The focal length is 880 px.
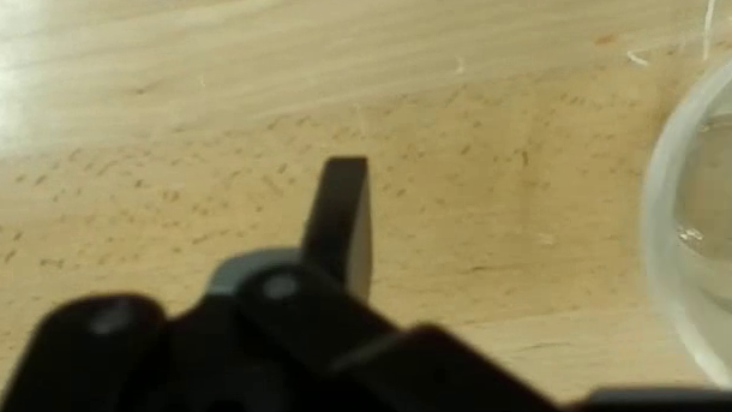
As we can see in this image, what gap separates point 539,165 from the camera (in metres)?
0.293

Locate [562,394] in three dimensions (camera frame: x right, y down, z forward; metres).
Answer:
(0.067, 0.064, 0.299)

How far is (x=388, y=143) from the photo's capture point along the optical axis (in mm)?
301

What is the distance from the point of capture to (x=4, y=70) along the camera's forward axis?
0.326 meters

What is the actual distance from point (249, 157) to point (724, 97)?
0.161 metres

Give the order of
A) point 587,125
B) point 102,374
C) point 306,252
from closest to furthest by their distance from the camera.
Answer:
1. point 102,374
2. point 306,252
3. point 587,125

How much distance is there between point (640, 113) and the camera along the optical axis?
285 millimetres

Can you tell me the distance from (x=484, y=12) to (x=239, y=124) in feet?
0.303

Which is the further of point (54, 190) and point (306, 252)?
point (54, 190)

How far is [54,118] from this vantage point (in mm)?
323

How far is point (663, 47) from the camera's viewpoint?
0.928 ft

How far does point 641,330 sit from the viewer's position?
0.960 feet

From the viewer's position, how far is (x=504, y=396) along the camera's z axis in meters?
0.086

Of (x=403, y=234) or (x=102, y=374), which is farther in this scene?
(x=403, y=234)

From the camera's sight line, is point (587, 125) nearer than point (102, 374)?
No

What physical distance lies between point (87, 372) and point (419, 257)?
0.206 m

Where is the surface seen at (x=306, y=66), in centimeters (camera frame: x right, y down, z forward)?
(-2.0, -4.8, 30.5)

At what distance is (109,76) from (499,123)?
13.7 centimetres

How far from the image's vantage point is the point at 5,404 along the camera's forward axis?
0.098m

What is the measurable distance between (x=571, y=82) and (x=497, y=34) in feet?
0.098

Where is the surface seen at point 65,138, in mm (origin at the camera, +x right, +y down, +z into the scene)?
(-104, -24, 322)

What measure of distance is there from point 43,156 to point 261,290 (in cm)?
23.3

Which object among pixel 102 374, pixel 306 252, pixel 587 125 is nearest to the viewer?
pixel 102 374
